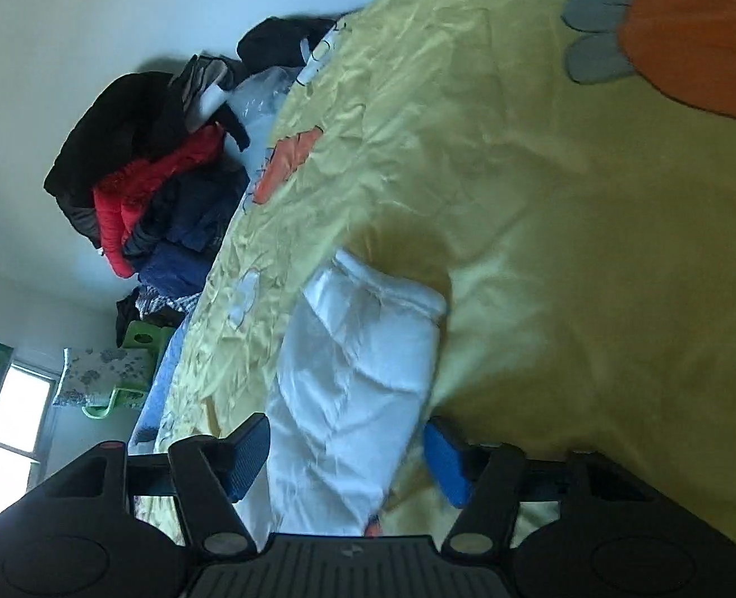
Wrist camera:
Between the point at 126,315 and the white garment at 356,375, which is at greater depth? point at 126,315
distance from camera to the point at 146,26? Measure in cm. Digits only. 131.9
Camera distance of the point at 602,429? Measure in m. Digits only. 0.096
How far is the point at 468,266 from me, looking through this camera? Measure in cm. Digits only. 16.1
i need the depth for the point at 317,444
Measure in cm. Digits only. 18.2
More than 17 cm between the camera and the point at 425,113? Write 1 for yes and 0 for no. 1
